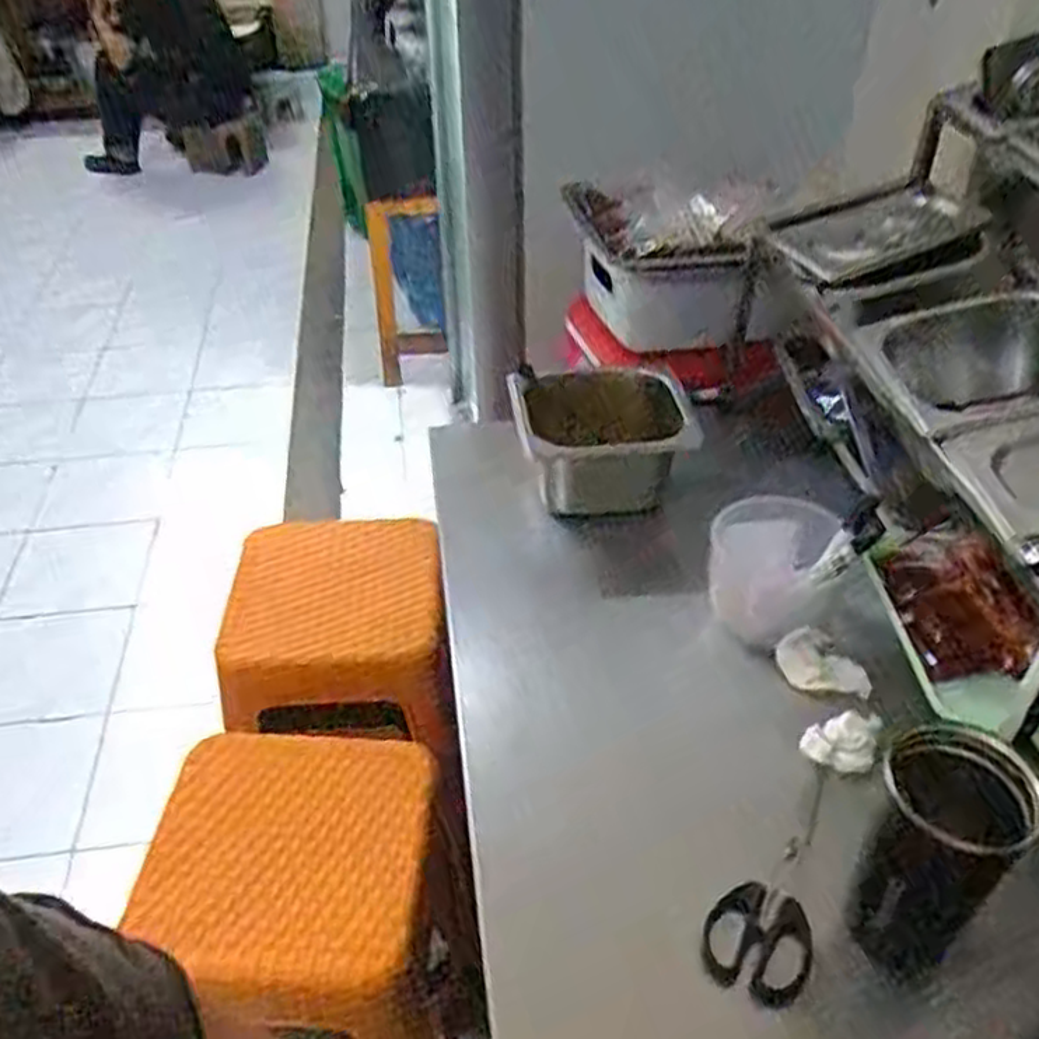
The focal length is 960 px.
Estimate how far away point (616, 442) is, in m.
0.92
